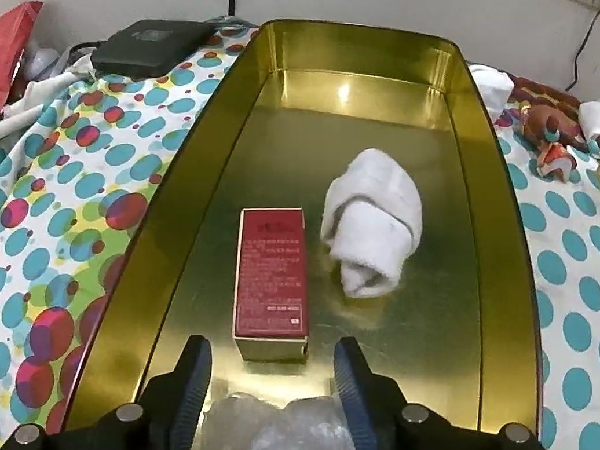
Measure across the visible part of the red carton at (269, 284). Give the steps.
True span ≈ 2.7 cm
Edges: (235, 284), (306, 284)
Span in pixels = 306 − 235 = 71 px
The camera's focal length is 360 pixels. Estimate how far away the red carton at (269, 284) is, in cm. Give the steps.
Depth = focal length × true span ÷ span in pixels = 360 × 2.7 ÷ 71 = 13.7 cm
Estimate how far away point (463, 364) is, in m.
0.141
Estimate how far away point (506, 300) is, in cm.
12.5
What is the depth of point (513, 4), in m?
0.228
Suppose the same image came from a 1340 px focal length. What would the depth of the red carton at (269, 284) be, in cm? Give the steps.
Depth = focal length × true span ÷ span in pixels = 1340 × 2.7 ÷ 71 = 51.0 cm
